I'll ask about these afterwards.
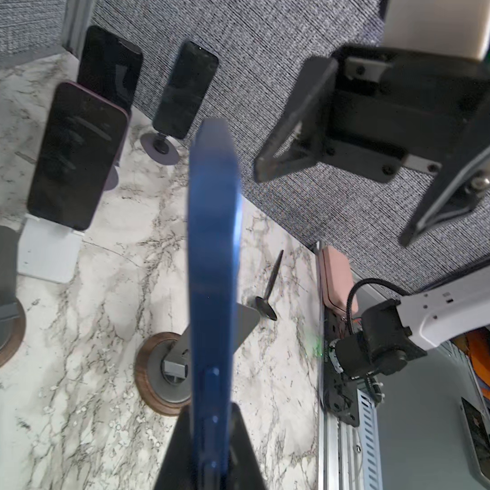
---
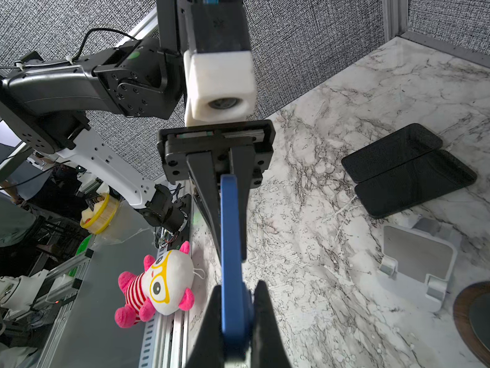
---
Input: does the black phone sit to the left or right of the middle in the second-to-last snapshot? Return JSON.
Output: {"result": "left"}
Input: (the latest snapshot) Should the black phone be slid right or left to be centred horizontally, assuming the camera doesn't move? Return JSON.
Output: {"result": "left"}
